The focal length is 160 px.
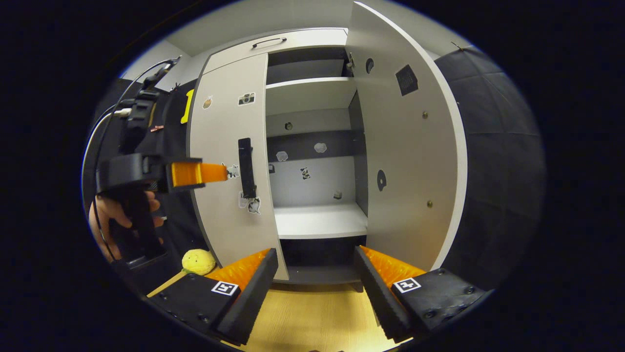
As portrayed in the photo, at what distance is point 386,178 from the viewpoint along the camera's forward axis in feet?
0.780

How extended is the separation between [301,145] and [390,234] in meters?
0.514

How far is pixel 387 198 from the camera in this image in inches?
9.32

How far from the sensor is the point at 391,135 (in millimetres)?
202

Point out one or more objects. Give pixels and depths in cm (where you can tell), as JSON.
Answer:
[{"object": "black upright handle", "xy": [245, 167], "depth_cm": 30.5}, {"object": "wooden floor", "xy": [312, 318]}, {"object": "shelves", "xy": [319, 220], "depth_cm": 46.9}]

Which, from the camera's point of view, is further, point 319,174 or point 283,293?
point 319,174

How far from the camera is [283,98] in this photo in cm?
45.5

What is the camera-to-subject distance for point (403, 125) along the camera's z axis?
16.0cm

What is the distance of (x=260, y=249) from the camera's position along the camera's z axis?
0.370 m

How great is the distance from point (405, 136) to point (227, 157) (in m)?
0.362

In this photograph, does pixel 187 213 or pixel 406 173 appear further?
pixel 187 213

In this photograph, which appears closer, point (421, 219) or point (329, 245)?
point (421, 219)

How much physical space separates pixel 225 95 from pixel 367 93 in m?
0.352

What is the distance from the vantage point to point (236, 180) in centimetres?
34.2

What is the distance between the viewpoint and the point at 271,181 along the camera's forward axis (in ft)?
2.140

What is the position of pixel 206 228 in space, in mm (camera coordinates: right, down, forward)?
(-311, 161, 356)

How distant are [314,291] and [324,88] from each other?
776 mm

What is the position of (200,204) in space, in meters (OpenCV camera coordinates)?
(-0.315, 0.078, 0.347)
